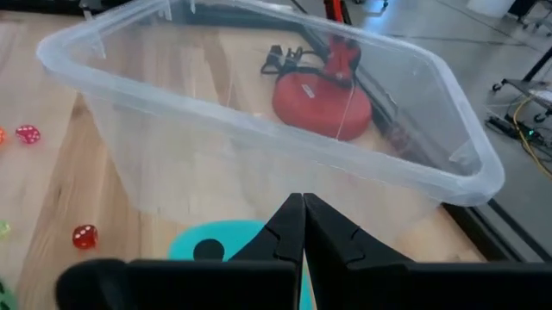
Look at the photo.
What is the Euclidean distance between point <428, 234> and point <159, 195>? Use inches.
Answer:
10.6
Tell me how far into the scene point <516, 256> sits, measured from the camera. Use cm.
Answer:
27.4
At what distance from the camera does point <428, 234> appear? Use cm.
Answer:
29.5
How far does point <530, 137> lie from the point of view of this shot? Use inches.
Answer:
90.5
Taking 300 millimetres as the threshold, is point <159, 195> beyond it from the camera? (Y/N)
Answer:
N
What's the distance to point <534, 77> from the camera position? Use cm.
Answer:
290.6
